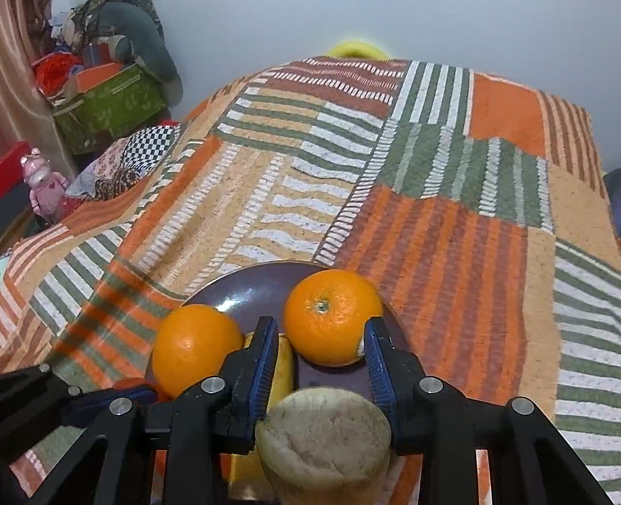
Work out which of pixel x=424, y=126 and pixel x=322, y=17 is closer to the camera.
pixel x=424, y=126

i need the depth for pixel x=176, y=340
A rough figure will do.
162 mm

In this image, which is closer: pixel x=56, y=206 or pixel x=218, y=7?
pixel x=56, y=206

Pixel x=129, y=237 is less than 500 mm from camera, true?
yes

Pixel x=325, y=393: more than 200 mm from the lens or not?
no

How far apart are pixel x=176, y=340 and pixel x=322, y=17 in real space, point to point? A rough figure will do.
1180 mm

